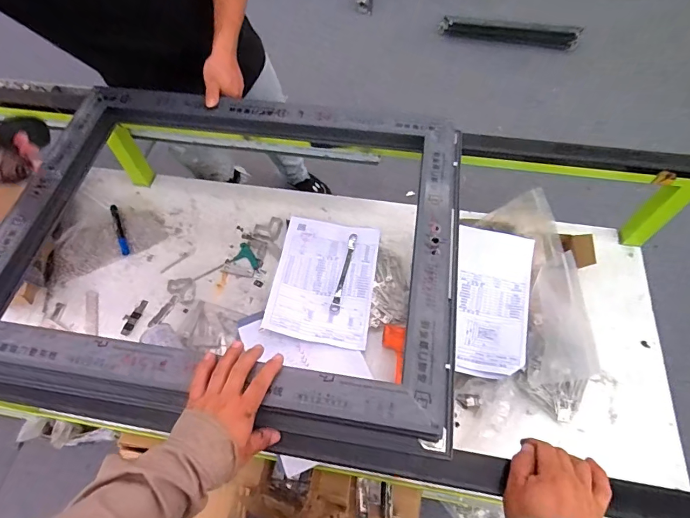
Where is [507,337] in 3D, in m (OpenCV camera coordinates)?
(0.296, 0.144, 0.767)

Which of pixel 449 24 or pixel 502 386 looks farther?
pixel 449 24

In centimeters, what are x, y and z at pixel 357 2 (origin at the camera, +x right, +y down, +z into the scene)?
(6.5, -145.0, 236.1)

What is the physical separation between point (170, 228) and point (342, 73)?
1570 mm

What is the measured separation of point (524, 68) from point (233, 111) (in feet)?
6.940

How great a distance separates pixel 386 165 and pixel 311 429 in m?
1.361

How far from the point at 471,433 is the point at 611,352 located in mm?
360

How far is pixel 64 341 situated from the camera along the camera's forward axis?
1.823ft

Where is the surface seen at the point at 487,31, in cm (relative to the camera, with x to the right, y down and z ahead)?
(73.4, -117.4, 216.6)

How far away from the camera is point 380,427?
19.83 inches

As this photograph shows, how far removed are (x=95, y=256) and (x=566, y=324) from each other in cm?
98.6

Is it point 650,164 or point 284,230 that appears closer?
point 650,164

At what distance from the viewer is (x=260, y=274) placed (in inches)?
36.59

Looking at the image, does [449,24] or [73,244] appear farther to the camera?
[449,24]

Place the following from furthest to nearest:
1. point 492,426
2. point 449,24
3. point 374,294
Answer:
point 449,24 → point 374,294 → point 492,426

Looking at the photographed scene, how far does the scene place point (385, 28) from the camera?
7.414ft

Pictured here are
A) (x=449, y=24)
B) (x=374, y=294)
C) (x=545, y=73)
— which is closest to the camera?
(x=374, y=294)

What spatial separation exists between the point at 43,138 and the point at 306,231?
0.507 metres

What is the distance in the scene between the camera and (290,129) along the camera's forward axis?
2.552 feet

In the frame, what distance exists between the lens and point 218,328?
863mm

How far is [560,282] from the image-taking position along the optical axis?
755 millimetres

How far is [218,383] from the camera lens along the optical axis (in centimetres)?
50.5

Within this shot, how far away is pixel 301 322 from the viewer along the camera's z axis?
838mm
